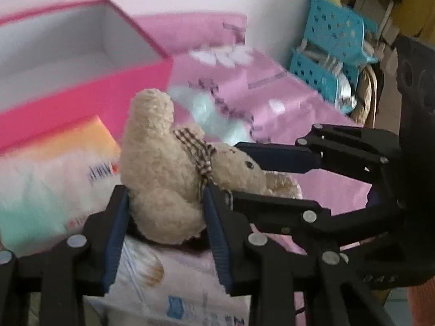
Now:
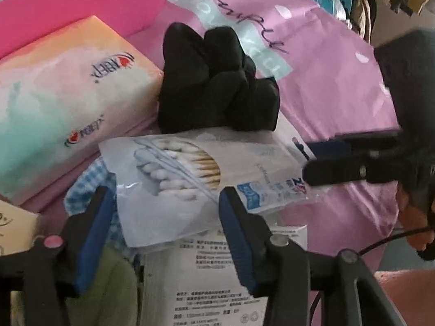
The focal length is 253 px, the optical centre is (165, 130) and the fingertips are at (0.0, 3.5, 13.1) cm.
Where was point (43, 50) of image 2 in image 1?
[53, 148]
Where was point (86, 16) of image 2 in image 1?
[90, 116]
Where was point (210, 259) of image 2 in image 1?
[158, 322]
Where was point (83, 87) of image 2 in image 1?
[81, 187]
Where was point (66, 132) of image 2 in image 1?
[65, 219]
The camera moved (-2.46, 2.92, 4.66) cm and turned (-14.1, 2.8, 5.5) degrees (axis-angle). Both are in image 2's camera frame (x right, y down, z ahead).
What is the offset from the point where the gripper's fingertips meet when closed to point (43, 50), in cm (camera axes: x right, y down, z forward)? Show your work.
In image 1: (53, 148)
Lens distortion: too large to triangulate
Depth ≈ 14.9 cm
Right of the camera ≈ -8.2 cm
Down from the camera ≈ -5.4 cm
From the fingertips = (right, down, depth) - fingertips = (-8.2, -5.4, 14.9) - (0.0, 3.5, 13.1) = (-8.2, -8.9, 1.8) cm
Would closing now pinch that exact spot? no
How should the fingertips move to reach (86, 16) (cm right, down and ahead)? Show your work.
In image 1: (90, 116)
Lens distortion: too large to triangulate
Depth ≈ 18.0 cm
Right of the camera ≈ -6.4 cm
Down from the camera ≈ -9.1 cm
From the fingertips = (right, down, depth) - fingertips = (-6.4, -9.1, 18.0) - (0.0, 3.5, 13.1) = (-6.4, -12.6, 4.9) cm
Would closing now pinch that exact spot? no
